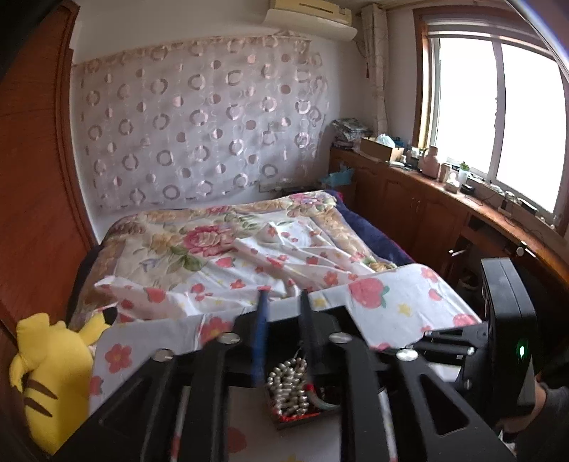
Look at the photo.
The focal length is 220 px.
Input: So how far away from us is the surface at column 447, row 306 in this picture?
Output: 32.6cm
Input: So how far away from us is the surface at column 410, row 93 in this picture?
Output: 136.9cm
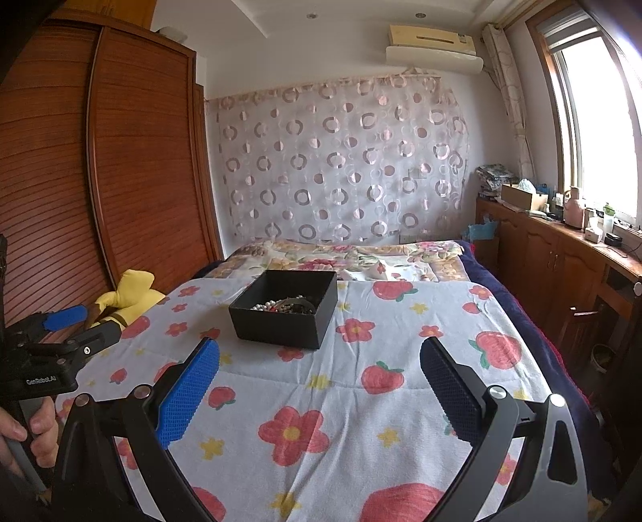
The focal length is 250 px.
Input: So how far away from us is the surface at column 500, row 284 in this picture?
Output: 89.0cm
Input: So how far away from us is the surface at column 346, row 219 in this picture?
Output: 214.2cm
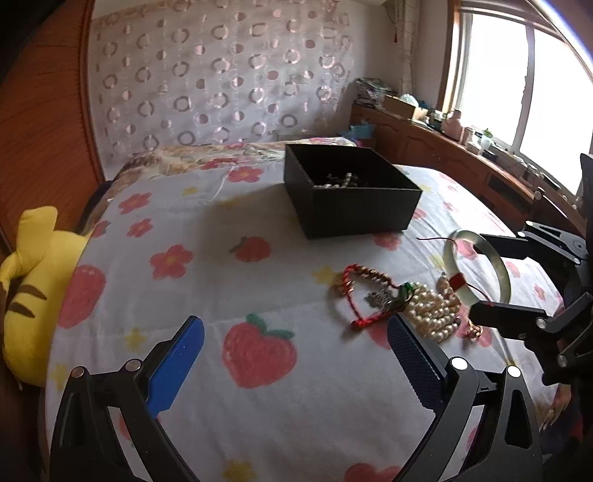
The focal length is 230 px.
Input: So how far away from us is the surface at column 174, row 286 in this picture?
Output: 16.8cm
Input: So how far away from us is the surface at column 262, row 220 in this picture?
Output: 23.9cm
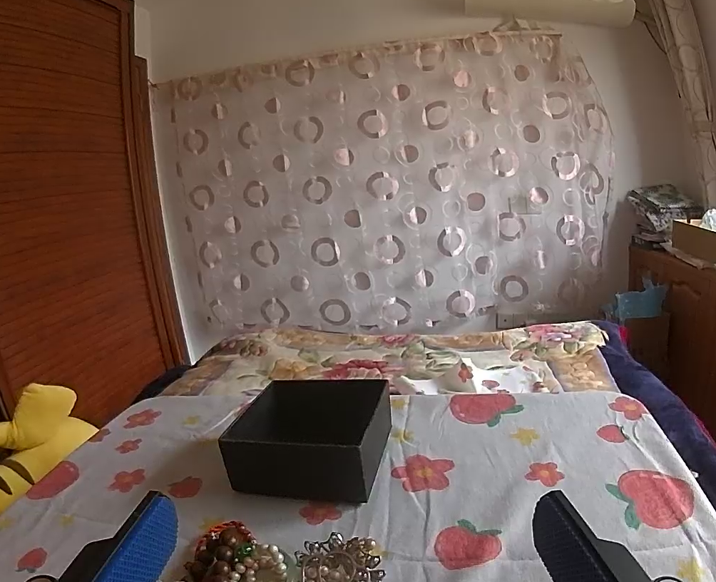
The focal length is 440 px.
Input: So how far away from us is the surface at column 653, row 210 in this picture?
Output: 177.4cm
Input: So how far away from us is the surface at column 397, row 376 in this picture?
Output: 121.5cm
